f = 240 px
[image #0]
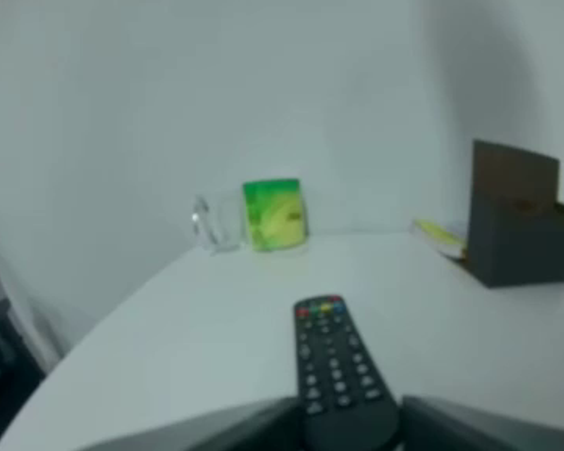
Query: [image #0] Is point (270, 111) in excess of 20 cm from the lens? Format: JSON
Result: {"value": true}
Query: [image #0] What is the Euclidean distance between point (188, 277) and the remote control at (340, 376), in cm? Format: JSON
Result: {"value_cm": 27.3}
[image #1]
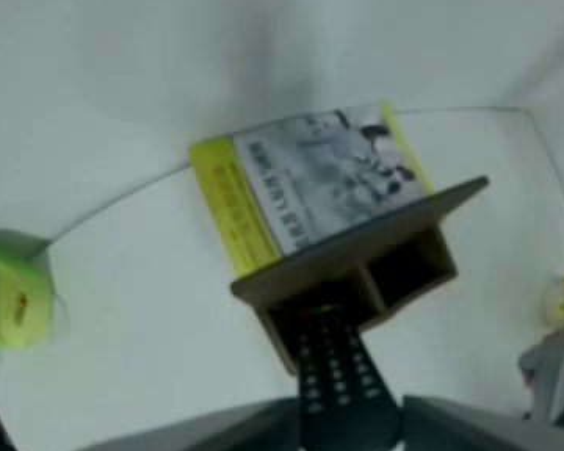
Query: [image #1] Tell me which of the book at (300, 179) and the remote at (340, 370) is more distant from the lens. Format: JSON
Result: {"value": "book"}
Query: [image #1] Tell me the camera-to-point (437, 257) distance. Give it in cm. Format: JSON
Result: {"value_cm": 17.0}
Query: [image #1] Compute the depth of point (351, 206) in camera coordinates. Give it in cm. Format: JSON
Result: {"value_cm": 25.7}
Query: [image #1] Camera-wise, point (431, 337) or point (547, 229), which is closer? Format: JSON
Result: {"value": "point (431, 337)"}
